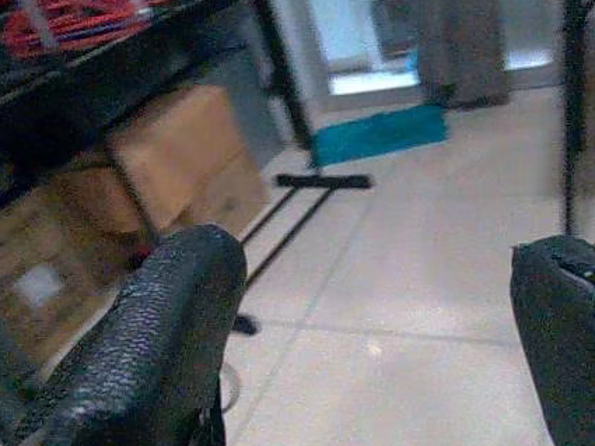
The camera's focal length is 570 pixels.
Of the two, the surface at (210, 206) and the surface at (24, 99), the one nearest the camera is the surface at (24, 99).
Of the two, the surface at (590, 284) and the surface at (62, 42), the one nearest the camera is the surface at (590, 284).
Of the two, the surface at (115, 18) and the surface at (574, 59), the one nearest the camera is the surface at (574, 59).
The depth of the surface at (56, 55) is 109.5 cm.
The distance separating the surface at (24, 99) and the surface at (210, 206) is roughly 55.3 cm.
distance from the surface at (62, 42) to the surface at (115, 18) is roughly 12.1 cm
